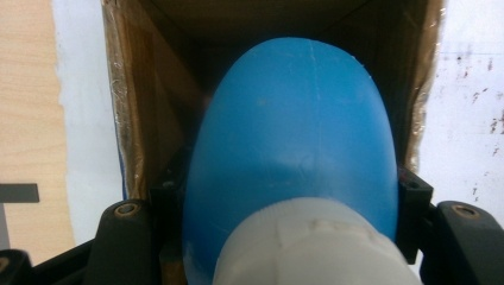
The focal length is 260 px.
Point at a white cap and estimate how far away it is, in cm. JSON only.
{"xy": [304, 241], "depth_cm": 5.1}
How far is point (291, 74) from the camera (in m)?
0.075
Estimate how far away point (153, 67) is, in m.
0.102
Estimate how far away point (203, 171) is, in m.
0.073
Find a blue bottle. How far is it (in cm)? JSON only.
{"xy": [295, 139], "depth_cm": 6.9}
